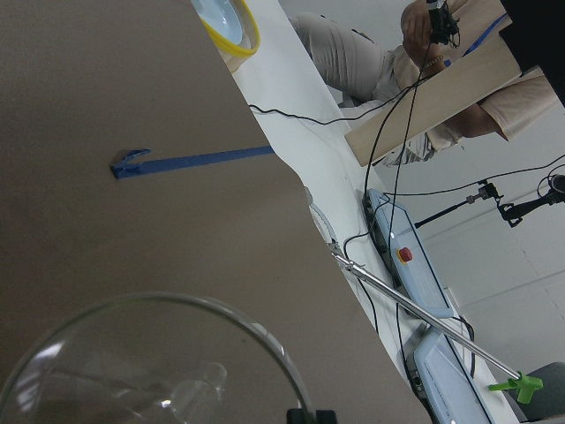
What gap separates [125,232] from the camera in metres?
0.253

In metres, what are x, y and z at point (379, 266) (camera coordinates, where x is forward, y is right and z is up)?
(0.819, 0.192, -0.103)

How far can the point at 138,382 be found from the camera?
0.698 feet

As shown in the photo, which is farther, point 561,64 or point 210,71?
point 561,64

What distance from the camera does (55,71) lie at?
26.9 cm

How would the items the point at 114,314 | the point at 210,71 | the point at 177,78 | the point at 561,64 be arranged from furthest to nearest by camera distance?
the point at 561,64 → the point at 210,71 → the point at 177,78 → the point at 114,314

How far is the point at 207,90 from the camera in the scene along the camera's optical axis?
40.8 centimetres

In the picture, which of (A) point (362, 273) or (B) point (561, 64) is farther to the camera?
(B) point (561, 64)

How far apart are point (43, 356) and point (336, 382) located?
239 mm

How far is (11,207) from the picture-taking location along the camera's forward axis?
8.15 inches

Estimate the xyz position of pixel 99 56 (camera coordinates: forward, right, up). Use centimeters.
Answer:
(30.8, -13.8, 11.8)

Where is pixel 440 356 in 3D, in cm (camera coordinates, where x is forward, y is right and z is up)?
(76.7, 29.4, -26.5)

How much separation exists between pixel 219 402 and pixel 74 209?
14.0 centimetres

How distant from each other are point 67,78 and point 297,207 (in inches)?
9.58

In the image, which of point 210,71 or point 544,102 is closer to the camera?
point 210,71

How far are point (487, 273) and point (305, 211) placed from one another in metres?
2.088

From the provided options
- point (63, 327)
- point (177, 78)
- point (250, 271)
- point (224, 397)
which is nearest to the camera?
point (63, 327)

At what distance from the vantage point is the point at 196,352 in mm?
246

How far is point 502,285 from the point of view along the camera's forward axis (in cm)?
217.7

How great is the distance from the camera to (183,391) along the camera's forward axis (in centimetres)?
22.8

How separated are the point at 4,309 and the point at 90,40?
216 millimetres

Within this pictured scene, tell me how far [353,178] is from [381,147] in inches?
4.95

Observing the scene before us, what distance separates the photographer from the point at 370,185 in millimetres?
1020
